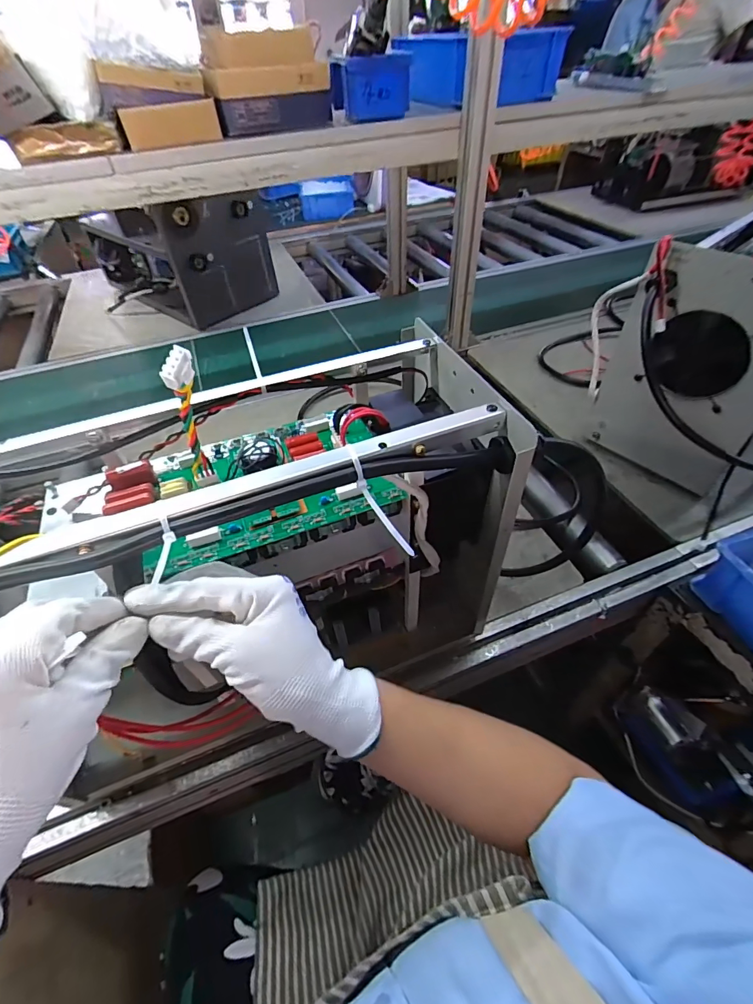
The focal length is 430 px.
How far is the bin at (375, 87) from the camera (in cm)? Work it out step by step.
Edges: (330, 86), (409, 86)
Physical span ≈ 12.3 cm
Span in pixels = 409 - 330 = 79 px
Depth = focal length · physical span / span in pixels = 430 · 12.3 / 79 = 66.9 cm
